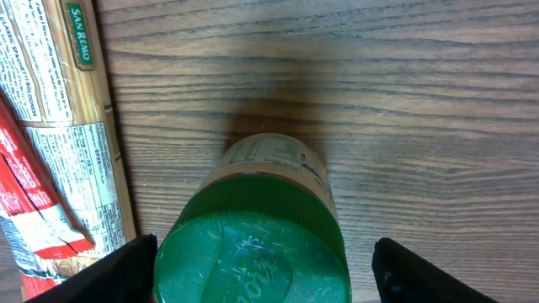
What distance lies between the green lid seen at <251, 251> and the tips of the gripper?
1.5 centimetres
